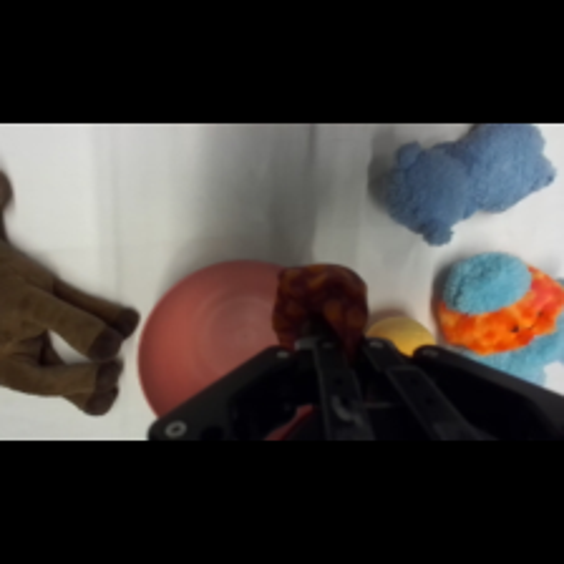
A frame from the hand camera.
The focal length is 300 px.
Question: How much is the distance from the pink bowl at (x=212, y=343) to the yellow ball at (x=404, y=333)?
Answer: ~18.5 cm

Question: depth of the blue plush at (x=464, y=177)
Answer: ~24.5 cm

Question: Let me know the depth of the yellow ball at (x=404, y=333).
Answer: ~28.2 cm

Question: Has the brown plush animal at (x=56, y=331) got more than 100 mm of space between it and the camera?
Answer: yes

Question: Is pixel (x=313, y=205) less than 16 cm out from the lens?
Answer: no

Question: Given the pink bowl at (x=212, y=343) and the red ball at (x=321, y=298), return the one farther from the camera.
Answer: the pink bowl

